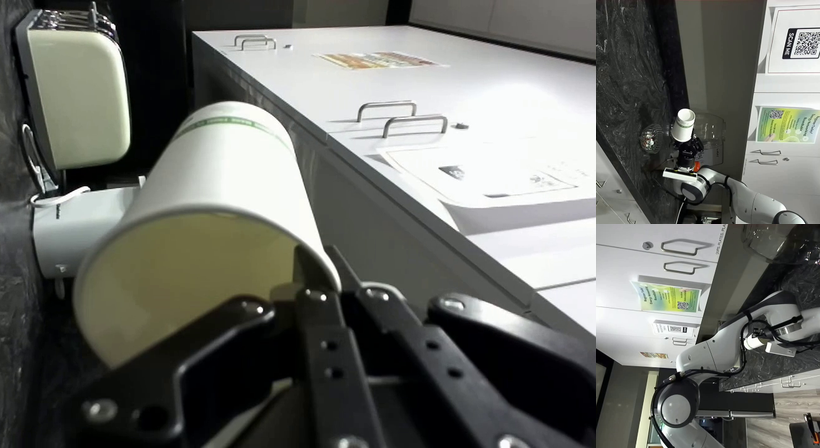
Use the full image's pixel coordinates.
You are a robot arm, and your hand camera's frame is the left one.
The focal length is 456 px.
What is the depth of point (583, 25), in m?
1.35
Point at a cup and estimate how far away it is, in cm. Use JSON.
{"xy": [229, 174], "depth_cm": 15.0}
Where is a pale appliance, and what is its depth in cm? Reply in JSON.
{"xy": [74, 237], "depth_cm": 74.3}
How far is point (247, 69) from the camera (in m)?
1.11
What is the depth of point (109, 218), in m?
0.75
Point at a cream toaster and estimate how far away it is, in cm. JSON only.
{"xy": [81, 99], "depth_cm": 83.7}
